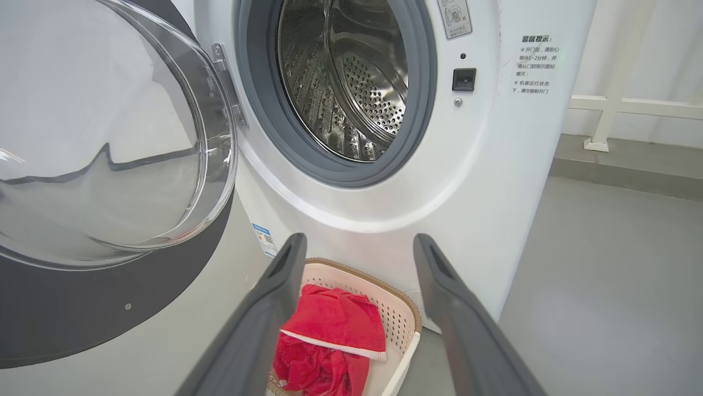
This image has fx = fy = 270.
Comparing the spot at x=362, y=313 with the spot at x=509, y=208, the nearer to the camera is the spot at x=509, y=208.
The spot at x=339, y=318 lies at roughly 46 centimeters from the camera.
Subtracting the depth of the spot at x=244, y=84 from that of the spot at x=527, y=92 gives -23 centimeters.
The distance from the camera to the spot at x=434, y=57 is 29 centimeters.
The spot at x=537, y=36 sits 22 centimeters from the camera.
